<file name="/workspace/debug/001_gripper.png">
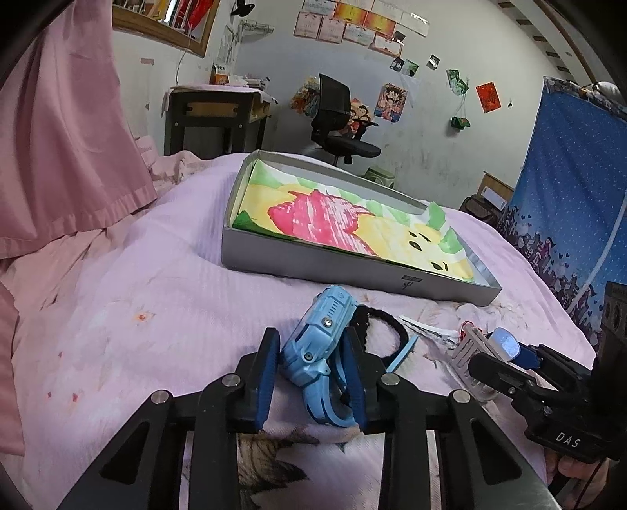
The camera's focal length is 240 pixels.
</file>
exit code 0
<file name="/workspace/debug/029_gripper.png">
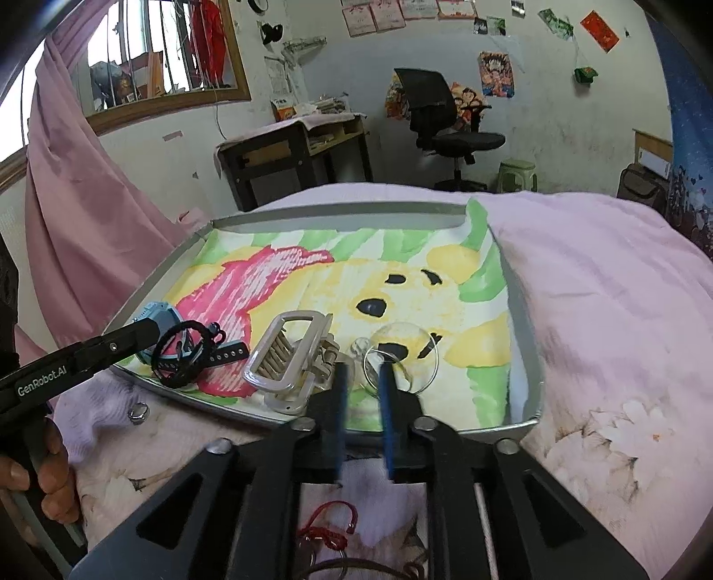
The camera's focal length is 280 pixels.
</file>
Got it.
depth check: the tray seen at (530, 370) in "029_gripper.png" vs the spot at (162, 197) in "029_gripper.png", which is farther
The spot at (162, 197) in "029_gripper.png"
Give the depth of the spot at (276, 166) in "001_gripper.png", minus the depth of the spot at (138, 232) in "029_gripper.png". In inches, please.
-4.4 inches
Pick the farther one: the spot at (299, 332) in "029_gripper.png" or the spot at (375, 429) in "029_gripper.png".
The spot at (299, 332) in "029_gripper.png"
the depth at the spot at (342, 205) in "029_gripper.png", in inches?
12.2 inches
